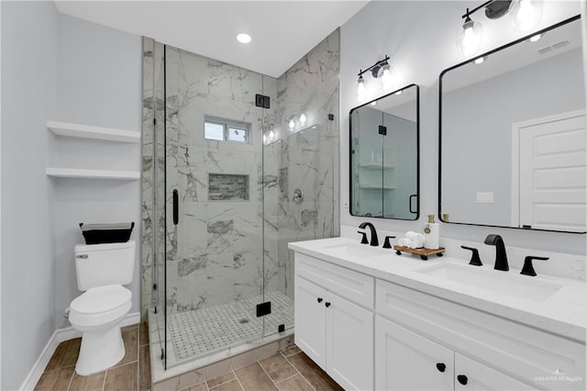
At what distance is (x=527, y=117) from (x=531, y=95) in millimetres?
98

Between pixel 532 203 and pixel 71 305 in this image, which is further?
pixel 71 305

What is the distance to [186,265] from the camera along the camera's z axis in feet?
7.45

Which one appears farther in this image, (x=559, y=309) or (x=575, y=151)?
(x=575, y=151)

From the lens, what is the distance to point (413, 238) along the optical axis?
1.58 meters

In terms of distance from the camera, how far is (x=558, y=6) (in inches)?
46.4

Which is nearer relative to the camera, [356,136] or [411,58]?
[411,58]

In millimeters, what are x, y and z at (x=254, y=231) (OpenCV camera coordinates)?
(-371, 345, 2494)

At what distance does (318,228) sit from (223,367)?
4.37ft

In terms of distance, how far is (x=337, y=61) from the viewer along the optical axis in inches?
96.0

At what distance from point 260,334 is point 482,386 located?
1.56 meters

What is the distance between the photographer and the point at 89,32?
7.83 ft

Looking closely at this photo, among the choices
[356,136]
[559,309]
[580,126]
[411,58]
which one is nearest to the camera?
[559,309]

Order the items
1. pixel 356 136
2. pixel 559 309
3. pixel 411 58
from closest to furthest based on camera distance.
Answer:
1. pixel 559 309
2. pixel 411 58
3. pixel 356 136

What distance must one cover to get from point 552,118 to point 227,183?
2.21 meters

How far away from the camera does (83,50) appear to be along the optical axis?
2.36m

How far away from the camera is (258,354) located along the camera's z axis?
1.96 meters

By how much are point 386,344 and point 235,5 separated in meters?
2.59

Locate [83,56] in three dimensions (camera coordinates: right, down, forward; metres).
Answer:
(-1.90, -1.26, 2.37)

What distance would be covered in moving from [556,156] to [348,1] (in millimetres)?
1826

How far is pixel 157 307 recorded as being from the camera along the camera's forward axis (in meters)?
2.46

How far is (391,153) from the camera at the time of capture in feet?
6.33

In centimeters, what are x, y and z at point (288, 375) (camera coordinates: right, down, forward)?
(-3, 124, 180)
